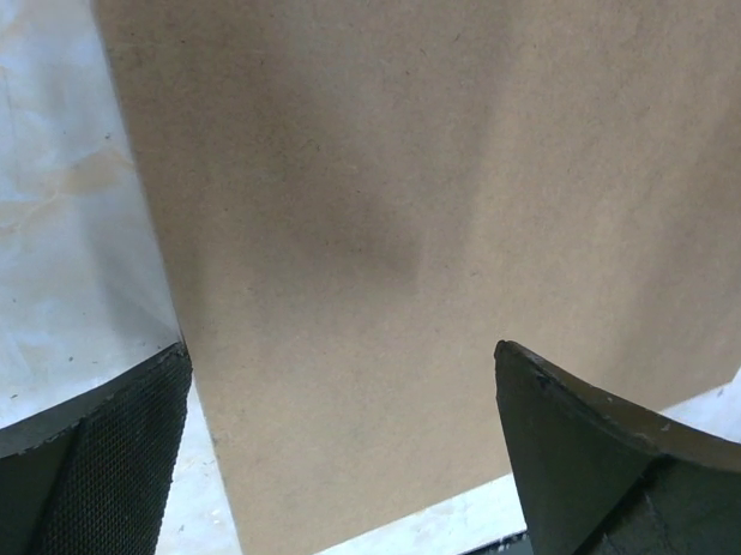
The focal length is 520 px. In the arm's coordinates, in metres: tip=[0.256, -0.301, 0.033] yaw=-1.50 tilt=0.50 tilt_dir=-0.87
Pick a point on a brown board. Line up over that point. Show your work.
Brown board: at (450, 174)
Spot straight below the gripper: (320, 319)
Error right in the image ≈ 0.041 m
Error up in the image ≈ 0.043 m
Image right, in the arm's axes = (cos(yaw), sin(yaw)) = (cos(-1.50), sin(-1.50)) = (0.071, -0.997)
Image up, in the arm's axes = (-sin(yaw), cos(yaw)) = (0.997, 0.071)
Move = error right × image right + error up × image up = 0.041 × (0.071, -0.997) + 0.043 × (0.997, 0.071) = (0.046, -0.038) m
Target = tip + move = (0.256, -0.301) + (0.046, -0.038) = (0.302, -0.339) m
Length of the move = √(0.046² + (-0.038)²) = 0.060 m
Lined up to begin with (within 0.02 m)? 0.060 ≥ 0.02, so no
